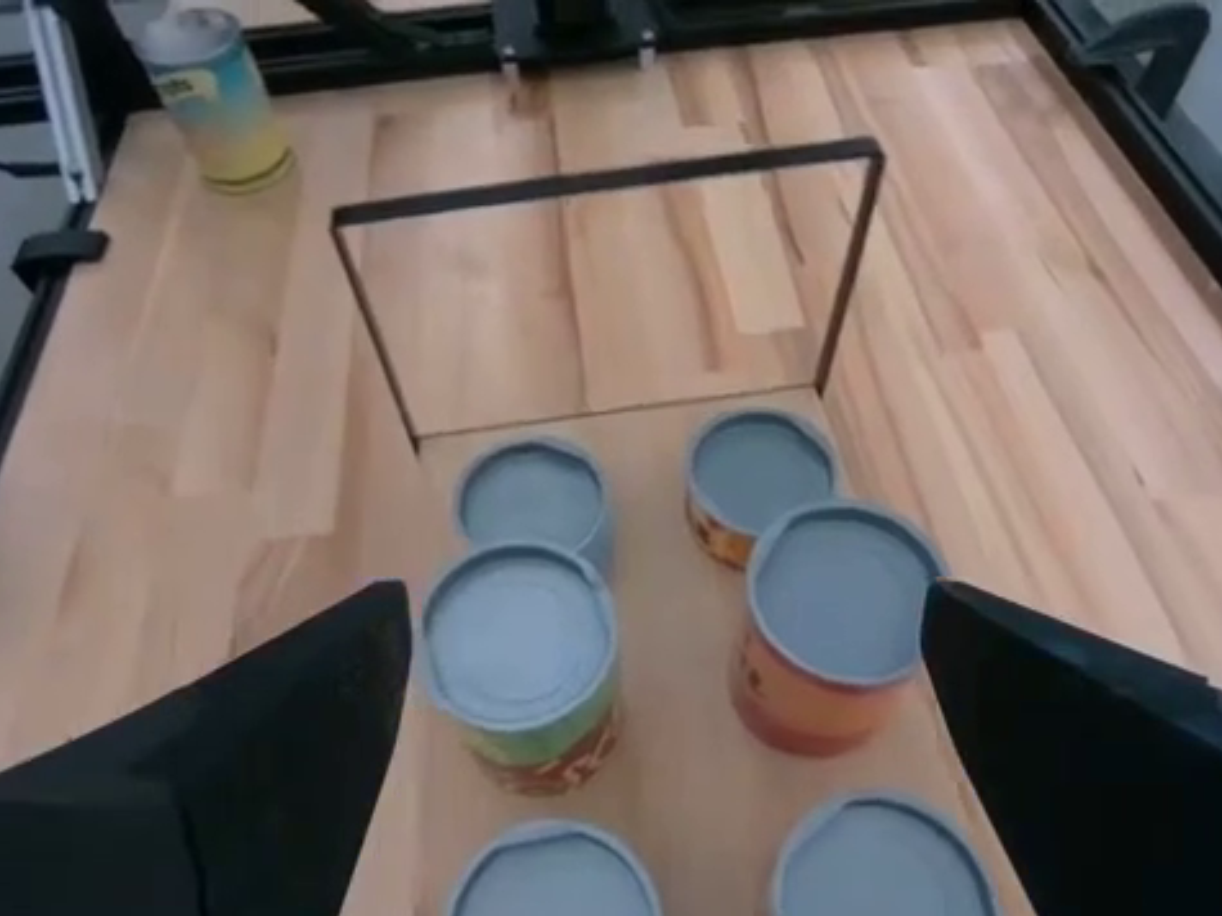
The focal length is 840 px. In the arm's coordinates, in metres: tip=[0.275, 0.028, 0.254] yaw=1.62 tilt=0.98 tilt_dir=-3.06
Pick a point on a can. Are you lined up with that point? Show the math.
Can: at (845, 569)
Spot straight below the gripper: (666, 900)
Error right in the image ~ 0.061 m
Error up in the image ~ 0.084 m
Image right, in the arm's axes = (cos(yaw), sin(yaw)) = (cos(1.62), sin(1.62)) = (-0.049, 0.999)
Image up, in the arm's axes = (-sin(yaw), cos(yaw)) = (-0.999, -0.049)
Move = error right * image right + error up * image up = 0.061 * (-0.049, 0.999) + 0.084 * (-0.999, -0.049) = (-0.087, 0.057) m
Goal = tip + move = (0.275, 0.028) + (-0.087, 0.057) = (0.188, 0.085) m
Length of the move = sqrt((-0.087)**2 + 0.057**2) = 0.104 m
Lined up (within 0.02 m)? 0.104 >= 0.02, so no
